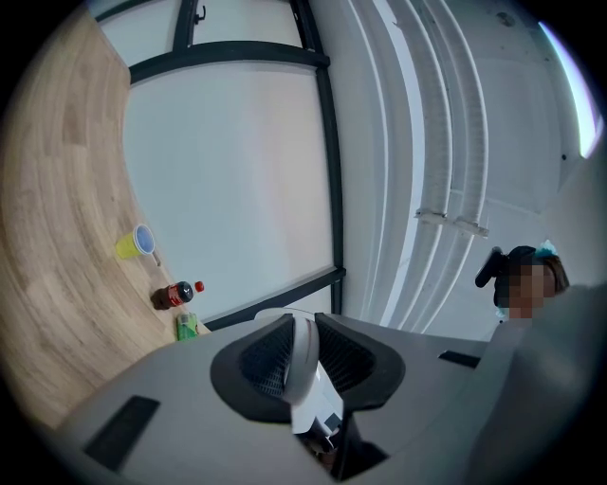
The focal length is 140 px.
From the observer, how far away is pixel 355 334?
0.229 ft

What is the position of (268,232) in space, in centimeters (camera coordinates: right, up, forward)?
(-22.0, 6.7, 90.2)

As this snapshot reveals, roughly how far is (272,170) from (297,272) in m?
0.762

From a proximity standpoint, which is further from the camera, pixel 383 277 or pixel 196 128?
pixel 383 277

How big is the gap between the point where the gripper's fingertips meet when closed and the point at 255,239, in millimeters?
828

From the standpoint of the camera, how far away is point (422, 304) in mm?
920

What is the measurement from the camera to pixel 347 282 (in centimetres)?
129.4

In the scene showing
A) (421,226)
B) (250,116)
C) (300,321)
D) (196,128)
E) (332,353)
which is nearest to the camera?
(332,353)

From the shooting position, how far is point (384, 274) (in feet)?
3.612

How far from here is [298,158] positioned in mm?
819

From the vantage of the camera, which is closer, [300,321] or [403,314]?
[300,321]

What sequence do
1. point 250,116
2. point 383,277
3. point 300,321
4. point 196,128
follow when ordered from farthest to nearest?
point 383,277
point 250,116
point 196,128
point 300,321

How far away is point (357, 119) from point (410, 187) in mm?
524

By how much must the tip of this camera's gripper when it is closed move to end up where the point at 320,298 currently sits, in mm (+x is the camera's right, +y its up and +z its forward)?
(158, -497, 1233)

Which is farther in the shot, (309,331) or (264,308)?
(264,308)

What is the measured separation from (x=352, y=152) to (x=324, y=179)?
0.258 meters

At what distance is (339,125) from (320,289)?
4.224ft

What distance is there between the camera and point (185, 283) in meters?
0.324

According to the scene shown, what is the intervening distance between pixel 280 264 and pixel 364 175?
0.831 metres

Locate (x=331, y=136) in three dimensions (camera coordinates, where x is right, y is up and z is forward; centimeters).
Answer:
(19.0, 71.3, 82.1)

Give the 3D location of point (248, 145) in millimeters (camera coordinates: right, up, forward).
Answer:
(-296, 535, 666)

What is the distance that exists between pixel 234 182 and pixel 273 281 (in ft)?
2.413

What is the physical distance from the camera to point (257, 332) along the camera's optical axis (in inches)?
2.89

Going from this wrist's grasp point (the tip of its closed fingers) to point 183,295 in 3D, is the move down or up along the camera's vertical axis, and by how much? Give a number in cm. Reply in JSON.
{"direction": "down", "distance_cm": 8.7}

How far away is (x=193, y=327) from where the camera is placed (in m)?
0.351

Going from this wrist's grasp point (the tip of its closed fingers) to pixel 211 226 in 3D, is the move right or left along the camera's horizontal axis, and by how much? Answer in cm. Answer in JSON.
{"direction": "left", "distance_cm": 52.1}

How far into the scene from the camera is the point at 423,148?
1.842 feet
